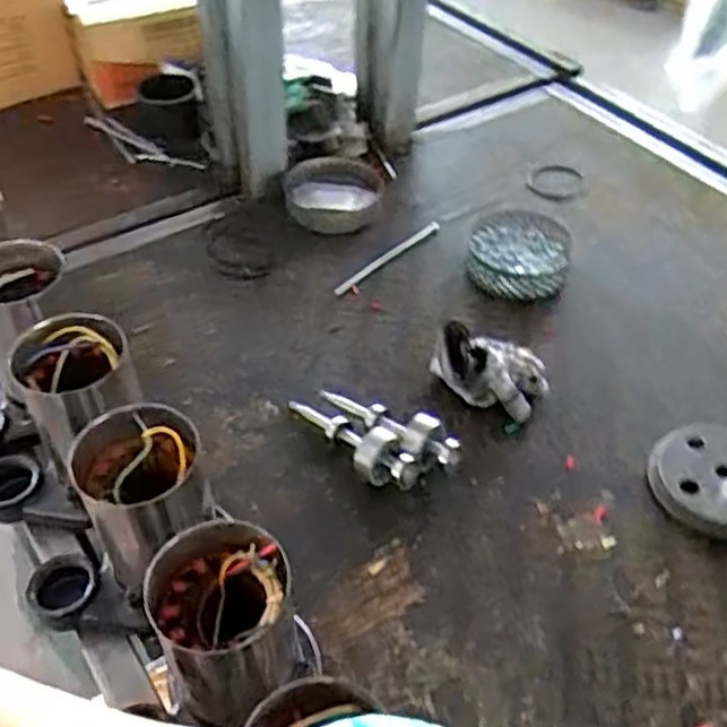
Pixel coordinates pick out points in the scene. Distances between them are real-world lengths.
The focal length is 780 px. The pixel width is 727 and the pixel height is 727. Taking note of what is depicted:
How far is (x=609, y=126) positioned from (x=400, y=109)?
35.0 centimetres

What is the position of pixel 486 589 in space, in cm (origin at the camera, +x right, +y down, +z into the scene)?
(10.9, 19.9, 68.5)

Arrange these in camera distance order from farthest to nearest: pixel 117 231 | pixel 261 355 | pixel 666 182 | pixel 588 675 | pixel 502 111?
pixel 502 111, pixel 666 182, pixel 117 231, pixel 261 355, pixel 588 675

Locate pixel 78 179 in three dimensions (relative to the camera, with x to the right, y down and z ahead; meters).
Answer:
(-0.405, -0.262, 1.111)

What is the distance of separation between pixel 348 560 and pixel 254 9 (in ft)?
2.247

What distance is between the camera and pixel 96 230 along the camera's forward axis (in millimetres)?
1039

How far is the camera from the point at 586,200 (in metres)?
1.100

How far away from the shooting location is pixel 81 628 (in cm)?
64.0

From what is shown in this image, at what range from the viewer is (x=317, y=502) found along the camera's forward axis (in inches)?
29.46

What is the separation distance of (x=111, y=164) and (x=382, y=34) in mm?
441

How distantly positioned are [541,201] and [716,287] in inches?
10.36

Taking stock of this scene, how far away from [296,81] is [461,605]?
2.610ft

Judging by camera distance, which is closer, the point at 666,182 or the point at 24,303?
the point at 24,303

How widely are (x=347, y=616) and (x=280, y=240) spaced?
0.524 m

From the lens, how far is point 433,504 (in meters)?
0.743

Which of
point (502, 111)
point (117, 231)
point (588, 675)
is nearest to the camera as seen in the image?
point (588, 675)

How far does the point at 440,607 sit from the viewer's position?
2.212 ft

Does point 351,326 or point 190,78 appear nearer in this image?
point 351,326

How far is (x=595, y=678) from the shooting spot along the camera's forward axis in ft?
2.079

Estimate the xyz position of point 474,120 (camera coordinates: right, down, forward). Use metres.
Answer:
(0.178, -0.392, 1.246)

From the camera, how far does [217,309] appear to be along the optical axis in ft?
3.038

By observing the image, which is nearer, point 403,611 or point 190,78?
point 403,611

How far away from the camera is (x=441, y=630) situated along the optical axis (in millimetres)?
661
